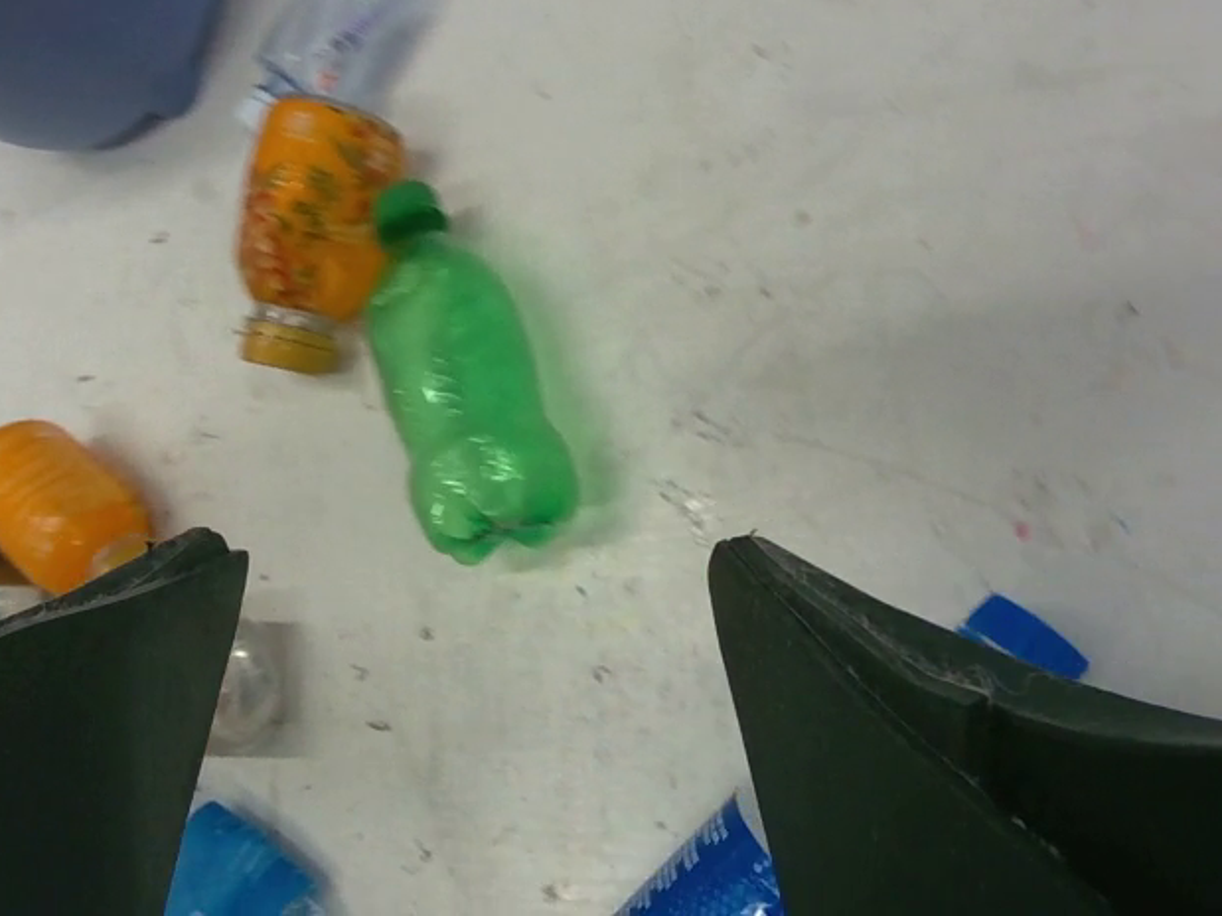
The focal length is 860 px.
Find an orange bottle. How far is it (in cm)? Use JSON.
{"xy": [50, 502], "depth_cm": 40.5}
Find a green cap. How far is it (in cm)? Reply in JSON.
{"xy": [411, 216], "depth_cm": 35.7}
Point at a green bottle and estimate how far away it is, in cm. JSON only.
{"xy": [492, 476], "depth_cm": 29.7}
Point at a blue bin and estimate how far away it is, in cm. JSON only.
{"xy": [50, 56], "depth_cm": 42.1}
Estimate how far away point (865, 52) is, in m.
0.315
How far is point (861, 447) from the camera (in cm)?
29.2
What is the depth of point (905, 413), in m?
0.287
